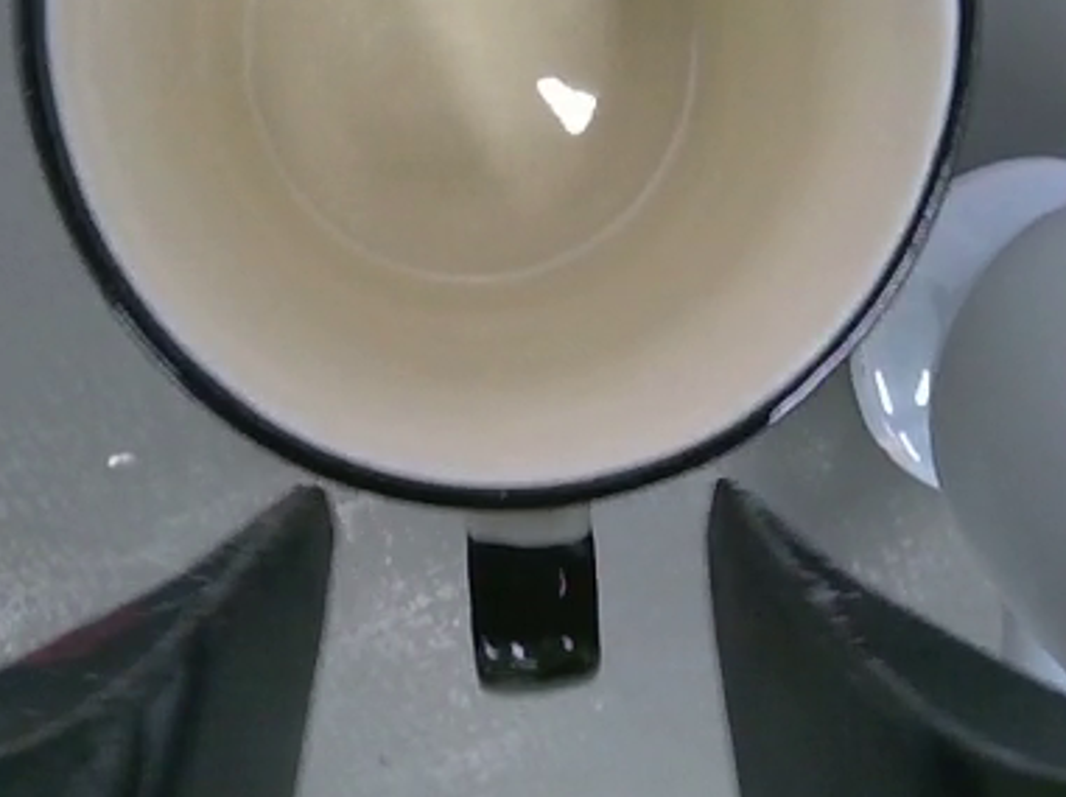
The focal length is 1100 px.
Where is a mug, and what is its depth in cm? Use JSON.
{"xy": [496, 46], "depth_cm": 17.7}
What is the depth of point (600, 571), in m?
0.209
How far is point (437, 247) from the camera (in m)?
0.176
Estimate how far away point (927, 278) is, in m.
0.193
